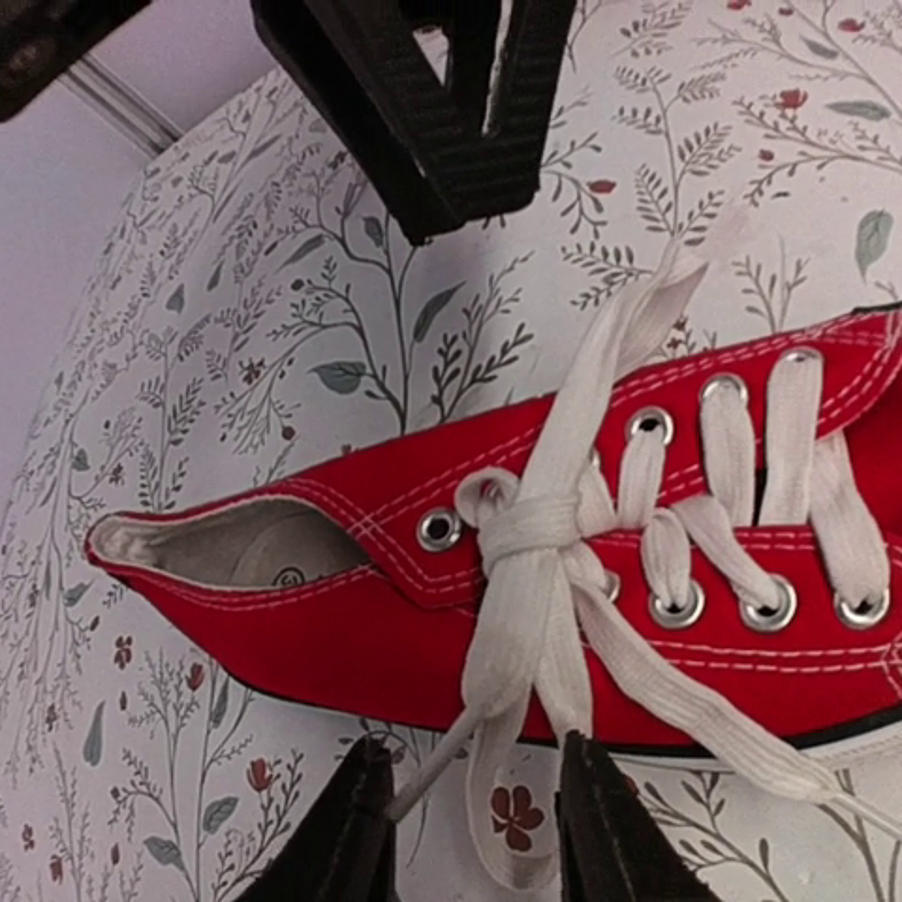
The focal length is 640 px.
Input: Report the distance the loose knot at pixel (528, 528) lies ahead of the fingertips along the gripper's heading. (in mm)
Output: 28
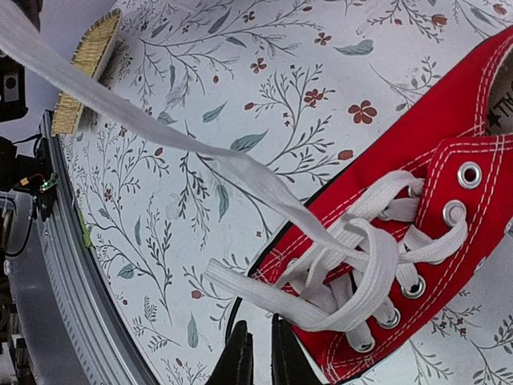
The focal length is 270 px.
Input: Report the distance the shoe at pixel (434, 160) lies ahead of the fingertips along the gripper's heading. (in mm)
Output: 19
